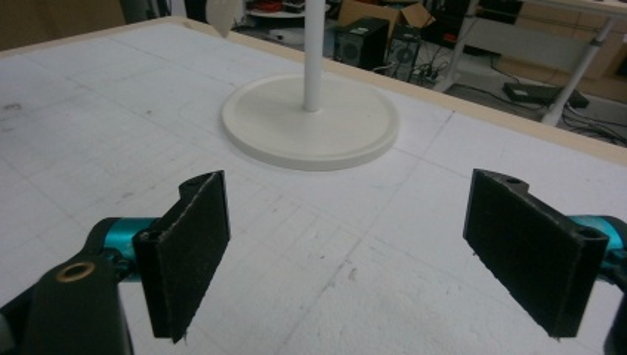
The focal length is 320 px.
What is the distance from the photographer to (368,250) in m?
0.24

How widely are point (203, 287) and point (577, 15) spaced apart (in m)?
2.53

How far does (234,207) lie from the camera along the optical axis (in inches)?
10.59

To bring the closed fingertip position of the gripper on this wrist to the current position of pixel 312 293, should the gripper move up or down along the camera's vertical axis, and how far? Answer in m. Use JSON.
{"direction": "down", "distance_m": 0.071}

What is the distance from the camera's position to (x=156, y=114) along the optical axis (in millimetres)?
377

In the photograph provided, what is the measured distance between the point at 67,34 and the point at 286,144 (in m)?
1.86

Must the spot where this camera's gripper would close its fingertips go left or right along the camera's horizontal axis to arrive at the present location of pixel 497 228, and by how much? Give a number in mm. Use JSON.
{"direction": "right", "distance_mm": 42}

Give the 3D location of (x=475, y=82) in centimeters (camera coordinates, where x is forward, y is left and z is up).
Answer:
(216.8, -109.8, 64.3)

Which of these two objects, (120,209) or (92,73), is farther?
(92,73)

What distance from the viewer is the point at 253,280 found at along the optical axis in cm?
21.9

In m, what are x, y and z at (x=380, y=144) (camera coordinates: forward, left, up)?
(0.333, -0.070, 0.034)

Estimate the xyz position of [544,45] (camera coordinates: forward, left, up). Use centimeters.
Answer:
(163.9, -119.1, 67.8)

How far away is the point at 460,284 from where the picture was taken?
22.4cm

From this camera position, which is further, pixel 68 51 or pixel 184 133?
pixel 68 51

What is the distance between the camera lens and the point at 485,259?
9.4 centimetres

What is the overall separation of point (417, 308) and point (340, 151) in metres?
0.16

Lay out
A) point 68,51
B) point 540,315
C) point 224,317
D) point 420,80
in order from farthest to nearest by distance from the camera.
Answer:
point 420,80, point 68,51, point 224,317, point 540,315

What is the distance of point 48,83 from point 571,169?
64.2 cm

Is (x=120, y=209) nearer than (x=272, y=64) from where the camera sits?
Yes

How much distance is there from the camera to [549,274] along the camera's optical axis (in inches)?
2.81

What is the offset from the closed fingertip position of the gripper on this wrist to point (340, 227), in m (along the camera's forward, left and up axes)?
(0.147, -0.013, -0.034)

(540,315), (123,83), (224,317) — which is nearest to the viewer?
(540,315)

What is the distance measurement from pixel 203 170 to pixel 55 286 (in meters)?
0.26

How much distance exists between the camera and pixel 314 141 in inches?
13.02

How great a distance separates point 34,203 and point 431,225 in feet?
1.07

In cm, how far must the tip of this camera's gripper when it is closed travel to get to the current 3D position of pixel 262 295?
12.8

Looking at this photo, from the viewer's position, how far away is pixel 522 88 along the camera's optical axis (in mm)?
2006
